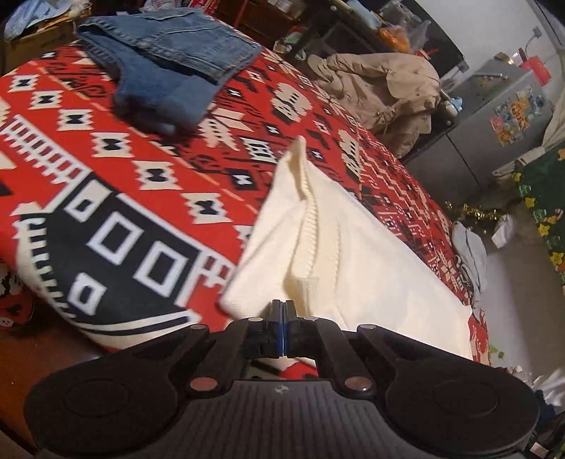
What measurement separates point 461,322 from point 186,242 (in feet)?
1.404

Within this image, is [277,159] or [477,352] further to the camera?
[477,352]

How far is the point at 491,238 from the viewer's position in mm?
1221

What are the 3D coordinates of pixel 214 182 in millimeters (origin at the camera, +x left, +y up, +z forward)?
(53, 50, 196)

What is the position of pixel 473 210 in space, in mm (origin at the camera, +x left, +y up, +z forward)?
(-1163, 216, 1277)

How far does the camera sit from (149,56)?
194mm

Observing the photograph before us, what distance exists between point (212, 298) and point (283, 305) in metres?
0.048

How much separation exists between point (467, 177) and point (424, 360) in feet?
5.990

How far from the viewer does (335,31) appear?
4.173ft

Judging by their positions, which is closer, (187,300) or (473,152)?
(187,300)

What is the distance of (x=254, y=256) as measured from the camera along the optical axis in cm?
17.3

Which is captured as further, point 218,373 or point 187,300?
point 187,300

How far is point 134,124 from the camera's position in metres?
0.171

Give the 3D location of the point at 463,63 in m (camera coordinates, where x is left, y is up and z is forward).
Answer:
(-1.362, 1.375, 1.235)

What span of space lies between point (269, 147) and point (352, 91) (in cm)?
81.0

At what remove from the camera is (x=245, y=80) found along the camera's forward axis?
310 mm

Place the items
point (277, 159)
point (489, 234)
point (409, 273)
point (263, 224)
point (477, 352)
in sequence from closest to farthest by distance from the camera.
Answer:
point (263, 224) < point (277, 159) < point (409, 273) < point (477, 352) < point (489, 234)

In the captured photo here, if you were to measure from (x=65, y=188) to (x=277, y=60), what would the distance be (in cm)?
47.8

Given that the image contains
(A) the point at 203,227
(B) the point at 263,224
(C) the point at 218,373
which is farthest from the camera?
(B) the point at 263,224

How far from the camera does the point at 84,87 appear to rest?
5.92 inches

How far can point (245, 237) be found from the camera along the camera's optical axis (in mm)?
192

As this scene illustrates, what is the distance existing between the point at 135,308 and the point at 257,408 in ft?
0.337

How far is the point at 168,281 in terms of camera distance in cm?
14.2
